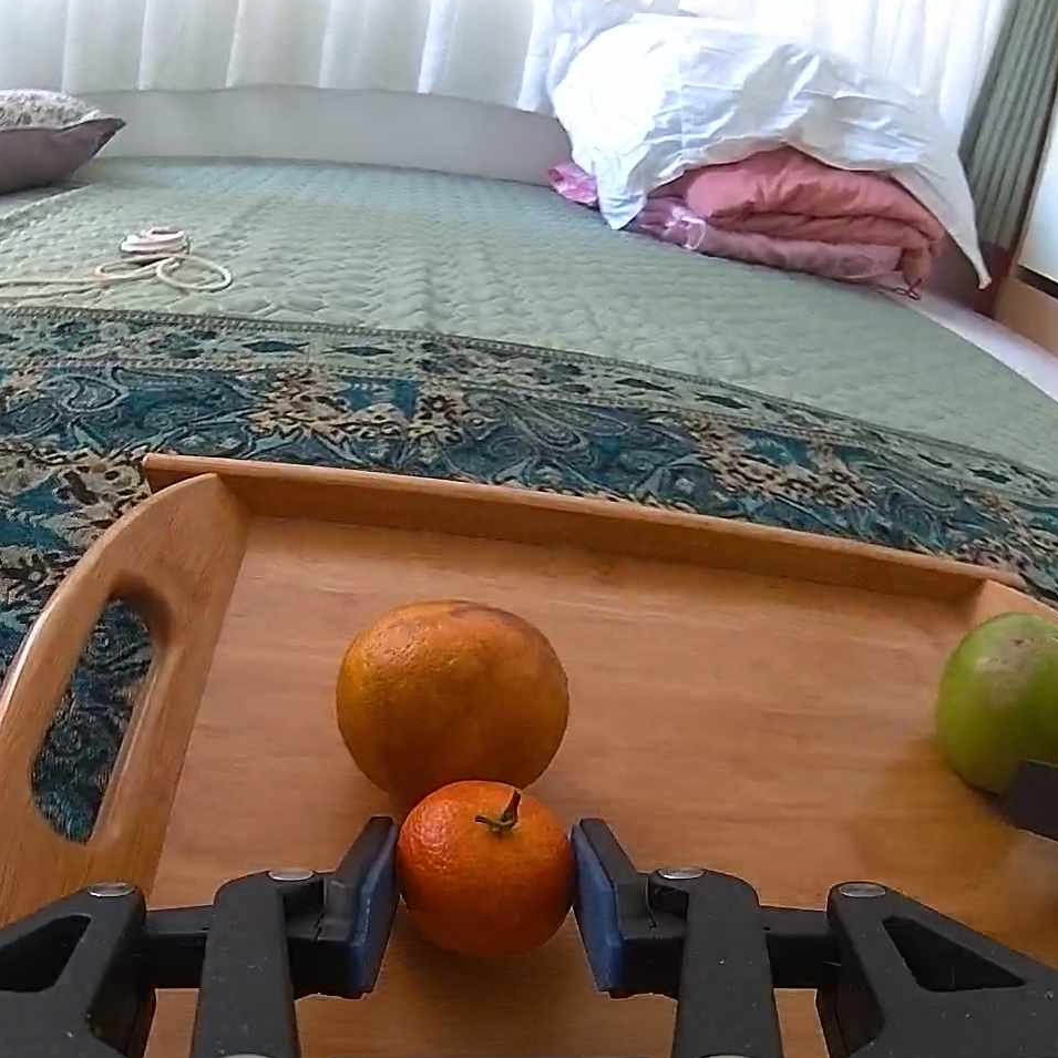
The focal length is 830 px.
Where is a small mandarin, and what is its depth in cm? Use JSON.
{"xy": [485, 870], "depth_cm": 13.1}
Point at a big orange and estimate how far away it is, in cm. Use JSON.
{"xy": [452, 698], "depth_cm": 16.1}
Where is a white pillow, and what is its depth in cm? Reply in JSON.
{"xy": [739, 95], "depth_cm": 101.7}
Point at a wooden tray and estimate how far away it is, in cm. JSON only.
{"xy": [607, 515], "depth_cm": 29.5}
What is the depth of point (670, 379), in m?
0.51
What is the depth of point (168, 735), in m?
0.19
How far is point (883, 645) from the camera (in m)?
0.29
